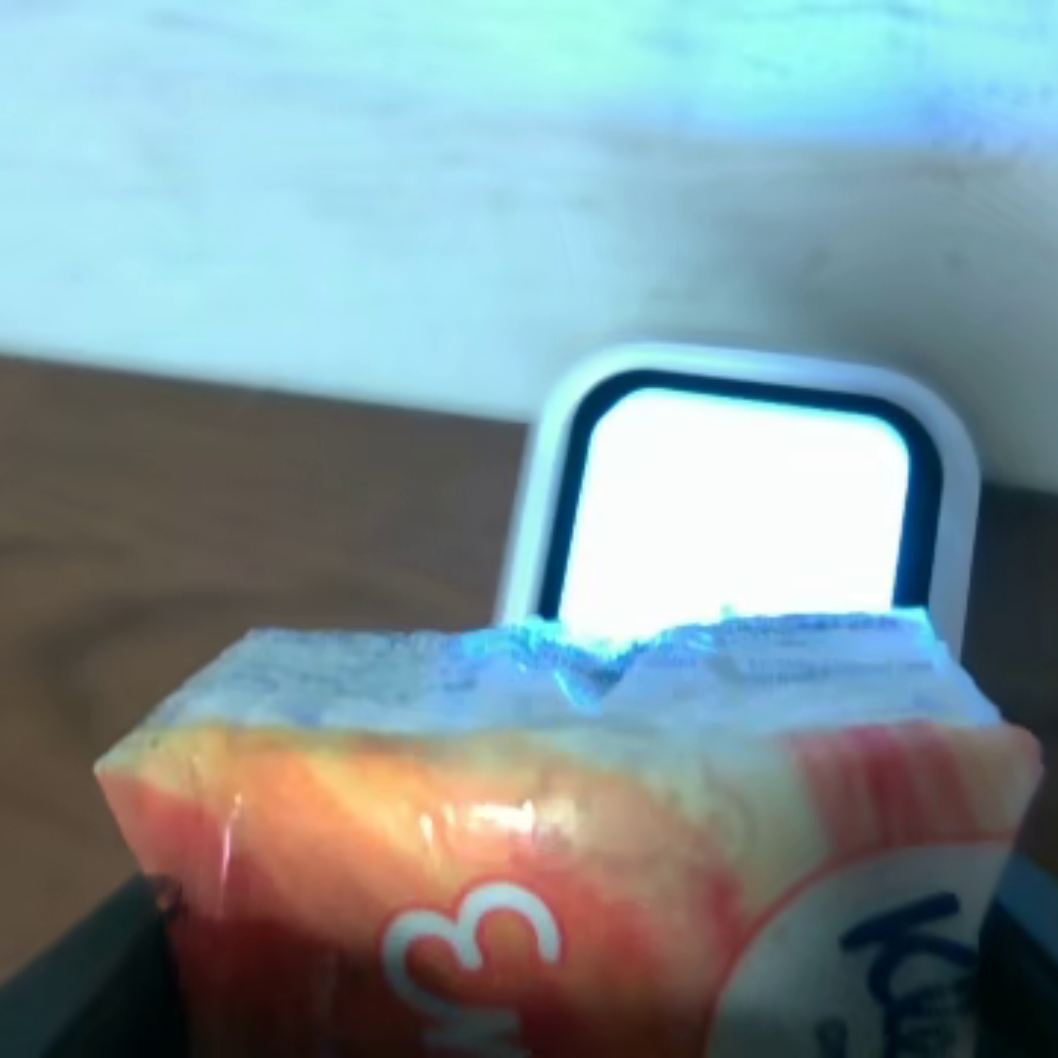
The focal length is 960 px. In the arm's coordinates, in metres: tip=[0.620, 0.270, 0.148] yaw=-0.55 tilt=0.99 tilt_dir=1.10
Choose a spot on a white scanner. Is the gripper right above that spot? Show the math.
White scanner: pixel (747, 512)
Where the gripper would land: (544, 875)
Gap right in the image ~ 0.032 m
Gap up in the image ~ 0.080 m
Image right, in the arm's axes = (cos(yaw), sin(yaw)) = (cos(-0.55), sin(-0.55)) = (0.853, -0.523)
Image up, in the arm's axes = (-sin(yaw), cos(yaw)) = (0.523, 0.853)
Move = gap right * image right + gap up * image up = 0.032 * (0.853, -0.523) + 0.080 * (0.523, 0.853) = (0.069, 0.052) m
Goal = tip + move = (0.620, 0.270) + (0.069, 0.052) = (0.689, 0.322) m
Length of the move = sqrt(0.069**2 + 0.052**2) = 0.086 m
Lined up (within 0.02 m)? 0.086 >= 0.02, so no
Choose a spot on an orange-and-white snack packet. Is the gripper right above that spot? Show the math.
Orange-and-white snack packet: pixel (586, 856)
Where the gripper would land: (544, 875)
Gap right in the image ~ 0.007 m
Gap up in the image ~ -0.005 m
Image right, in the arm's axes = (cos(yaw), sin(yaw)) = (cos(-0.55), sin(-0.55)) = (0.853, -0.523)
Image up, in the arm's axes = (-sin(yaw), cos(yaw)) = (0.523, 0.853)
Move = gap right * image right + gap up * image up = 0.007 * (0.853, -0.523) + (-0.005) * (0.523, 0.853) = (0.003, -0.008) m
Goal = tip + move = (0.620, 0.270) + (0.003, -0.008) = (0.623, 0.262) m
Length of the move = sqrt(0.003**2 + (-0.008)**2) = 0.009 m
Lined up (within 0.02 m)? 0.009 < 0.02, so yes
